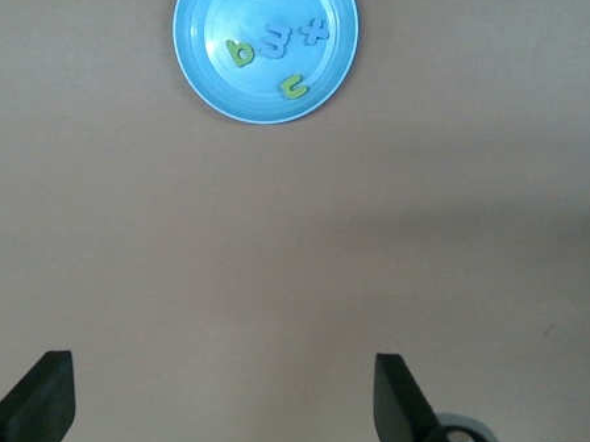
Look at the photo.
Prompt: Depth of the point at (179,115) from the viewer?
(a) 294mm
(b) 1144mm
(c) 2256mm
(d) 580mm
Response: d

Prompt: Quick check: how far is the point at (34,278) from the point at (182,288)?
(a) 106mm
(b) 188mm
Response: b

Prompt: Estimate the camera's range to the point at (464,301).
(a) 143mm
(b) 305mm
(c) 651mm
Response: c

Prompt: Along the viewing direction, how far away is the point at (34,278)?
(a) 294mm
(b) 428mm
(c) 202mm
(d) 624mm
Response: d

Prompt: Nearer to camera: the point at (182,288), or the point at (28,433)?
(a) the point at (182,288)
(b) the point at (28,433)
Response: b

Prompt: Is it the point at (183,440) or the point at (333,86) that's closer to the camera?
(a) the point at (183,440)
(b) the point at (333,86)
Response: b

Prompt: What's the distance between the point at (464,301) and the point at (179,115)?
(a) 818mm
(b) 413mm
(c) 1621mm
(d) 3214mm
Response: b

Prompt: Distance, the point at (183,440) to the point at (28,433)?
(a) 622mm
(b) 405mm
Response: a

